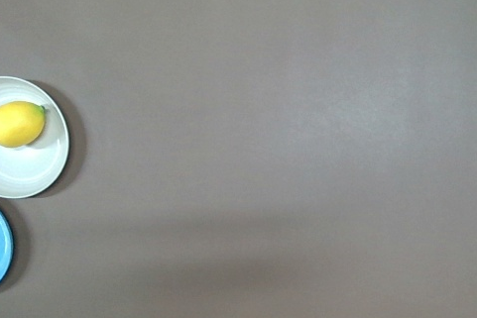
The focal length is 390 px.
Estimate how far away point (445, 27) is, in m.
0.599
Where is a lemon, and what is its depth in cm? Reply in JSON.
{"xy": [17, 121], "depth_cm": 58.3}
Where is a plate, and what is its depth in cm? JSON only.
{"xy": [17, 172], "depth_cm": 64.9}
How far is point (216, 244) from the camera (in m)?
0.657
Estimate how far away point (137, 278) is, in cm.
67.0
